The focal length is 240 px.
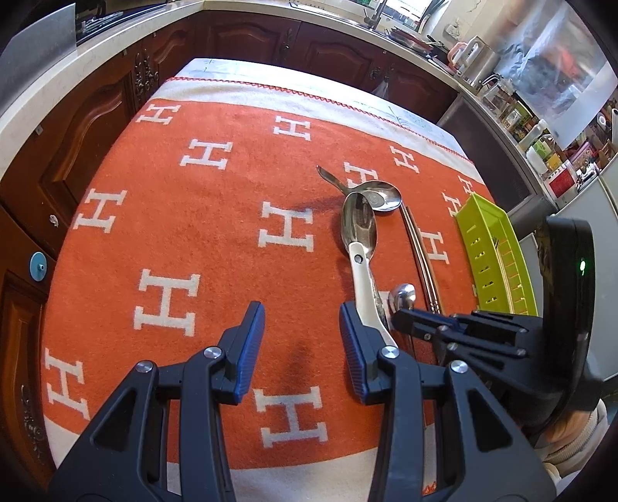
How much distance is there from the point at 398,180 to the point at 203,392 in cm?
30.9

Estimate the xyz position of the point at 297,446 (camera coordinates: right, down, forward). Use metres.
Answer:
(-0.003, 0.141, 0.120)

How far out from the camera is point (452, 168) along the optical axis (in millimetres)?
383

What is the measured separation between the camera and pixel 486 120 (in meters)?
0.617

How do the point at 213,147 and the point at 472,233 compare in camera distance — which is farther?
the point at 472,233

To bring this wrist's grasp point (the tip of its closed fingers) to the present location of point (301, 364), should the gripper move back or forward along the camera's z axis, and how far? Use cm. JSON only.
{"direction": "forward", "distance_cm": 2.1}

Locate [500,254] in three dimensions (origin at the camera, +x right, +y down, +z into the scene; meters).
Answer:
(0.331, 0.019, 0.293)

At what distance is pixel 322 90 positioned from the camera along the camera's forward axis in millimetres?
371

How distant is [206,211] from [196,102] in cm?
18.5

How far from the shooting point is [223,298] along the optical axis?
15.8 cm

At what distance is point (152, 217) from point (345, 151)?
0.232 m

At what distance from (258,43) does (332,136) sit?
0.673 m

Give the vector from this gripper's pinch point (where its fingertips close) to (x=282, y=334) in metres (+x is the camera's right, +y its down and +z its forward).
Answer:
(-0.014, 0.029, 0.028)

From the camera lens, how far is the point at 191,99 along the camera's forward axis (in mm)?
254

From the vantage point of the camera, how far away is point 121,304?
5.11 inches

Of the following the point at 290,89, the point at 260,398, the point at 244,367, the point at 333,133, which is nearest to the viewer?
the point at 244,367

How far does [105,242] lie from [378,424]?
0.862 feet

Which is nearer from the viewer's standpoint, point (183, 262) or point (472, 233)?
point (183, 262)

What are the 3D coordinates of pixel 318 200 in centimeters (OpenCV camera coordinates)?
(1.6, -4.1, 22.8)

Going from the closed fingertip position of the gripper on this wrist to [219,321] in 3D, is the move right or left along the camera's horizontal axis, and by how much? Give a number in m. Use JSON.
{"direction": "left", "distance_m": 0.056}

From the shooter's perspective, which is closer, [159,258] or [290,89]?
[159,258]

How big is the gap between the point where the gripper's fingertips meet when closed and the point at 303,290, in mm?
49

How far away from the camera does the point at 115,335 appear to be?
0.118 meters

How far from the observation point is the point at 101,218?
150 mm

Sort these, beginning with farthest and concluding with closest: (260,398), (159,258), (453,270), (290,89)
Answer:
1. (290,89)
2. (453,270)
3. (159,258)
4. (260,398)

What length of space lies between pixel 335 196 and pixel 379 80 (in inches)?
34.09

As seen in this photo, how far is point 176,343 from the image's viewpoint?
13.2cm
